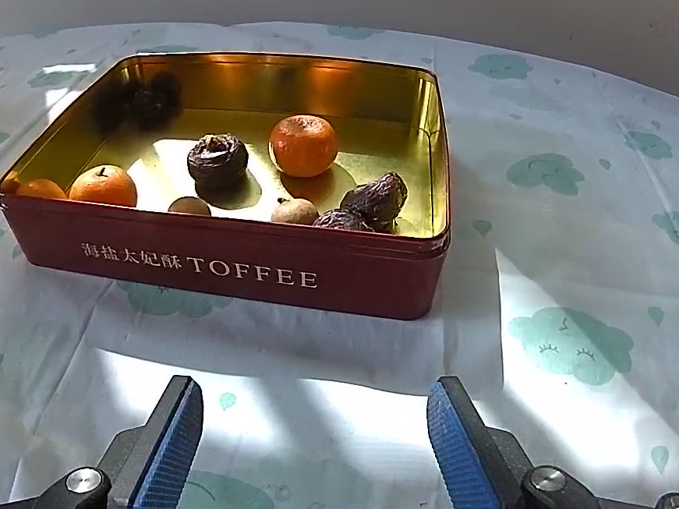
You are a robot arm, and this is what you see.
To get the dark wrinkled round fruit near <219, 157> out of the picture by the longest sideways route, do I slide it right or left? Return JSON.
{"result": "right"}
Would cropping away the left half of this picture keep the dark wrinkled round fruit near <219, 157> in view? Return JSON.
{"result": "no"}
